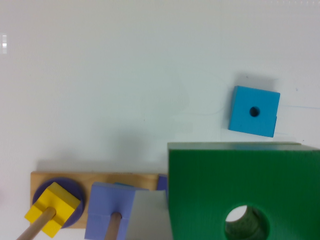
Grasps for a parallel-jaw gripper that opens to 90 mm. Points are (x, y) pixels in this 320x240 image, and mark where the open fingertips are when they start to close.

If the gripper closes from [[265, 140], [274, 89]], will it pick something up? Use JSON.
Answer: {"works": true}

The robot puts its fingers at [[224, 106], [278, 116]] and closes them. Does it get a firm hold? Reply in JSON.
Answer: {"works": true}

